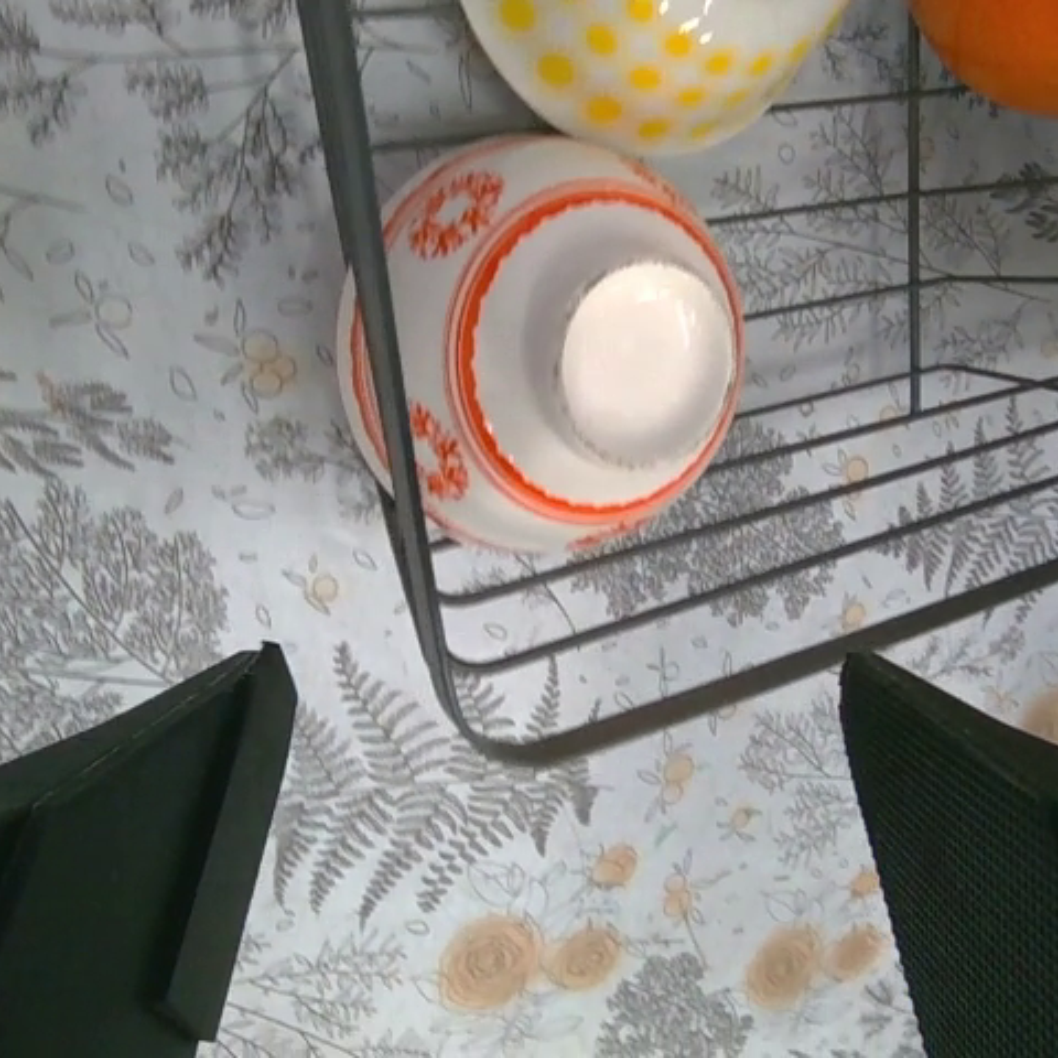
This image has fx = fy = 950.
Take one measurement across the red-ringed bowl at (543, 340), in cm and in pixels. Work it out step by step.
Real size ≈ 10.0 cm
Opposite edges: (543, 137), (601, 541)
Size in pixels = √((601 - 543)² + (541 - 137)²) = 408 px
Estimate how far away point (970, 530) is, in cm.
40.0
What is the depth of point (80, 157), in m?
0.228
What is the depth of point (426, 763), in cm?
31.3
